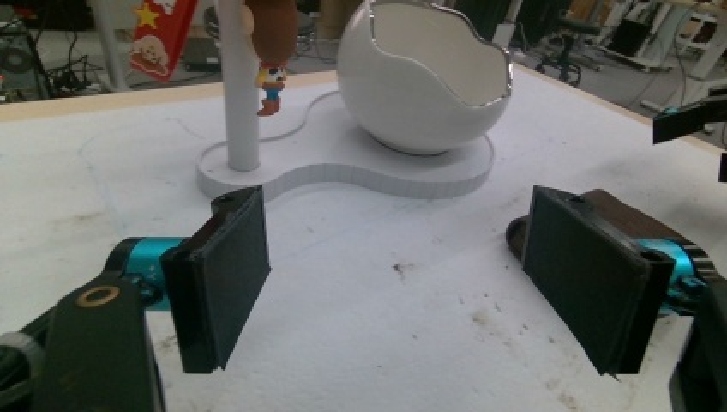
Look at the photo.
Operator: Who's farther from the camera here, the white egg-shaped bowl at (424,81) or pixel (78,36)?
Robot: pixel (78,36)
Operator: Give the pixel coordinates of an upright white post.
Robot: (240,95)
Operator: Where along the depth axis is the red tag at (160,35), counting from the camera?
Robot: ~6.7 inches
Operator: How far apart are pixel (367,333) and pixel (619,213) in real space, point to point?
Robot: ~8.2 inches
